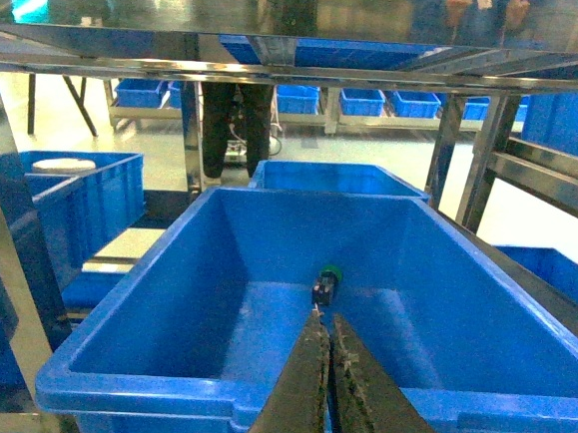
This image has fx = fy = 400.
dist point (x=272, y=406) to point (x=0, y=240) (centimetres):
33.8
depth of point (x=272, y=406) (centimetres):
6.6
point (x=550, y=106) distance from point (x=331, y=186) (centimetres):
55.2
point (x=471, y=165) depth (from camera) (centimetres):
106.0
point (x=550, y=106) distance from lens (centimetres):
95.8
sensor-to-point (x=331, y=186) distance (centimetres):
110.4
